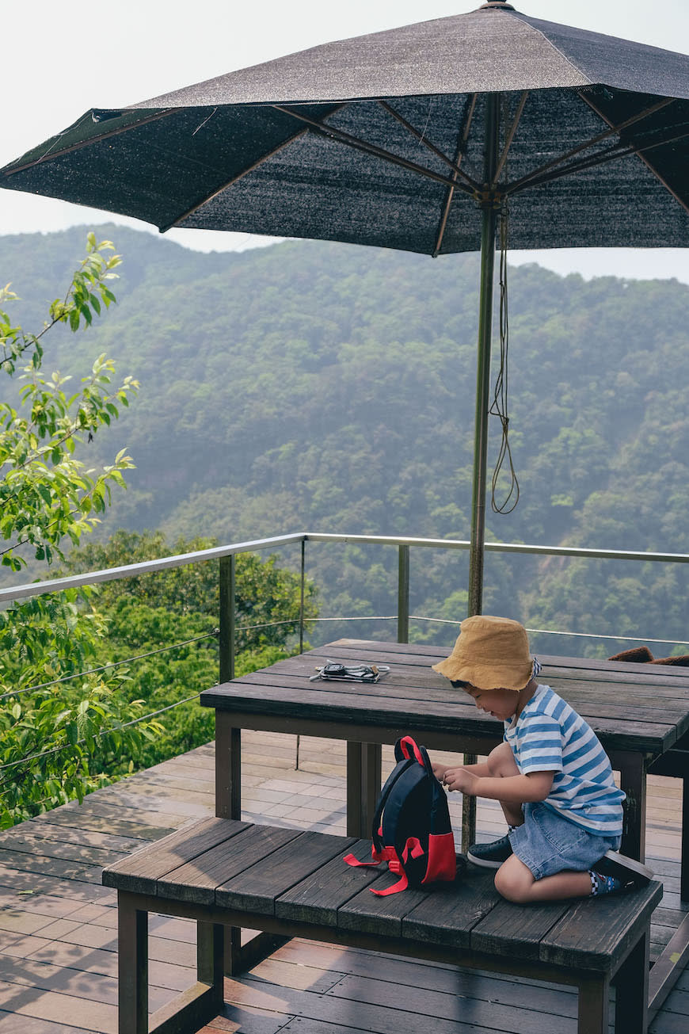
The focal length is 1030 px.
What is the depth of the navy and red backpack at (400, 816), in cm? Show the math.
Opposite edges: (401, 737), (400, 891)
Real span ≈ 28.4 cm
Span in the image = √((401 − 400)² + (891 − 737)²) = 154 px
Depth = focal length × real span / span in the image = 1030 × 28.4 / 154 = 189.9 cm
